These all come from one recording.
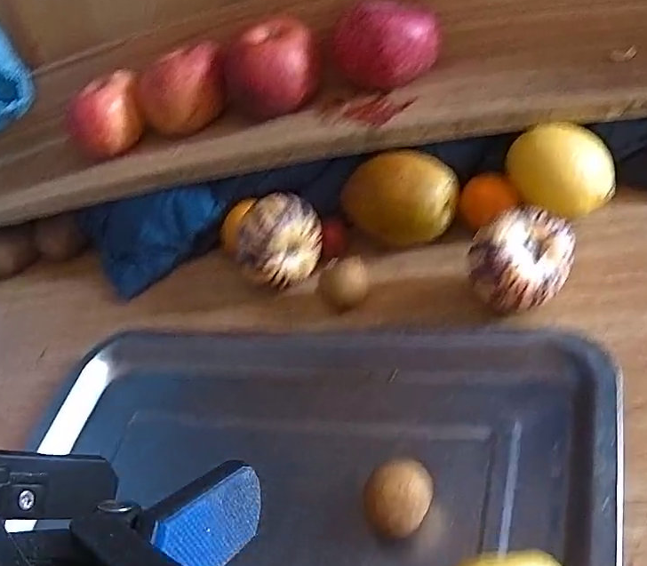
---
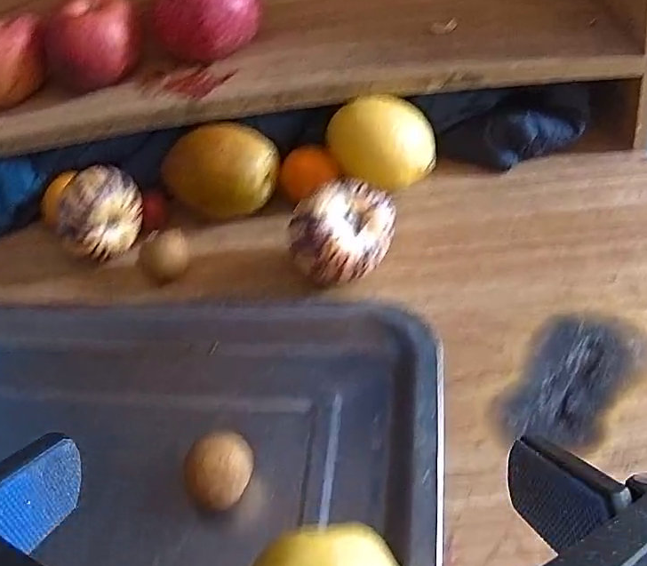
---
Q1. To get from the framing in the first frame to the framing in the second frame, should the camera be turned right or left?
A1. right

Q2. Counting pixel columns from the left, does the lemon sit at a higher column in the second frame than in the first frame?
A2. no

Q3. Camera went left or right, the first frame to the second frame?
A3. right

